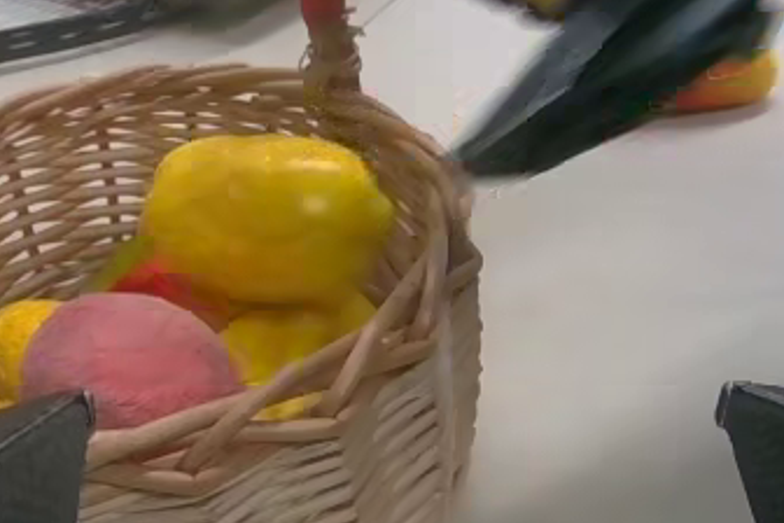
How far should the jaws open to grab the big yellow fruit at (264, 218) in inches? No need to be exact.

2 inches

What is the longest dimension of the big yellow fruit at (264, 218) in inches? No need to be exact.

3 inches

